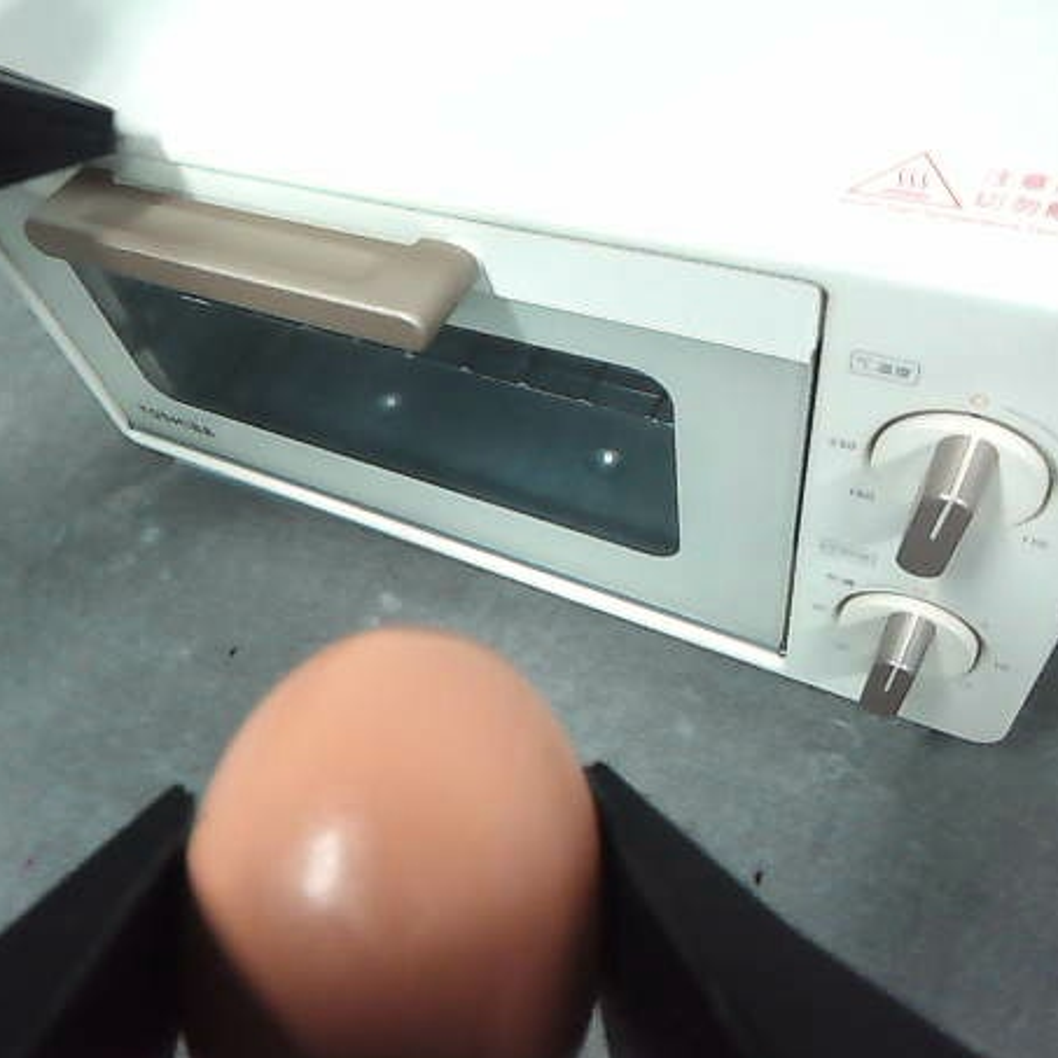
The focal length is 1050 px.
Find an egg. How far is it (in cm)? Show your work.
Pixel: (393, 846)
Edge pixels: (187, 871), (596, 877)
Apparent span = √((596 - 187)² + (877 - 871)²) = 409 px
Physical span ≈ 3.9 cm
Distance = focal length · physical span / apparent span = 1050 · 3.9 / 409 = 10.0 cm
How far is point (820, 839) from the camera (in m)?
0.341
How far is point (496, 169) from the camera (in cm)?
24.2
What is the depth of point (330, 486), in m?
0.420
